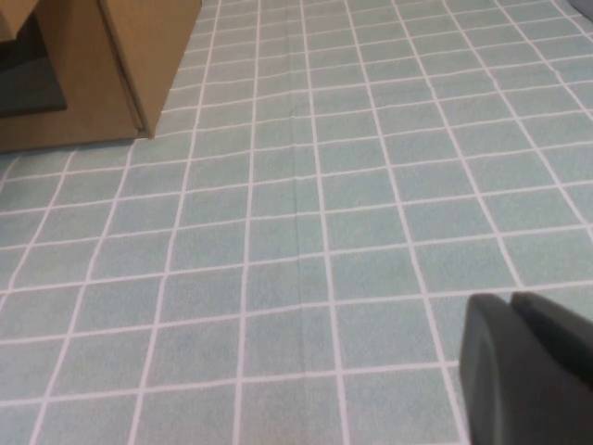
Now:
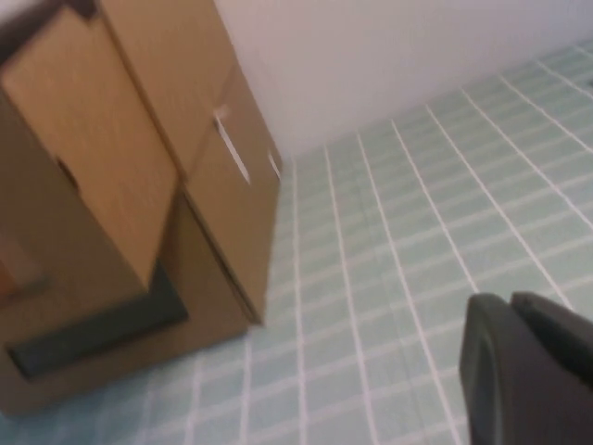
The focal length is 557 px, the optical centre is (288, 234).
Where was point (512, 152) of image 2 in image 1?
[453, 31]
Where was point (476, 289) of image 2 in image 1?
[384, 146]
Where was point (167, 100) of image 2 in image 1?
out of view
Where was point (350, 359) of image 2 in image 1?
[240, 187]
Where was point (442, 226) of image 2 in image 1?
[366, 84]
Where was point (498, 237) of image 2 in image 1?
[418, 104]
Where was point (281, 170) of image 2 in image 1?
out of view
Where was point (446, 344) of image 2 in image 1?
[341, 189]
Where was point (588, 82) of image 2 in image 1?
out of view
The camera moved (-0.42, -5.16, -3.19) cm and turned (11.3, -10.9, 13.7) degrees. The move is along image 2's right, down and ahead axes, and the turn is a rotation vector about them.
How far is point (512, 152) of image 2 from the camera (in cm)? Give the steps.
In image 1: (453, 31)
Lens distortion: small
Corrected for the turn = (453, 31) rotated by (-11.3, 10.9, -13.7) degrees = (520, 93)
Shift in y = 93 - 152 = -59 px
Pixels from centre = 93 - 234 = -141 px
Depth = (focal length × move down - pixels from centre × move ahead) / shift = (557 × (-5.16) - (-141) × (-3.19)) / (-59) = (-2874.12 - 449.79) / (-59) = -3323.91 / (-59) = 56.3 cm
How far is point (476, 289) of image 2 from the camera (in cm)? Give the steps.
In image 1: (384, 146)
Lens distortion: small
Corrected for the turn = (384, 146) rotated by (-11.3, 10.9, -13.7) degrees = (483, 220)
Shift in y = 220 - 289 = -69 px
Pixels from centre = 220 - 234 = -14 px
Depth = (focal length × move down - pixels from centre × move ahead) / shift = (557 × (-5.16) - (-14) × (-3.19)) / (-69) = (-2874.12 - 44.66) / (-69) = -2918.78 / (-69) = 42.3 cm
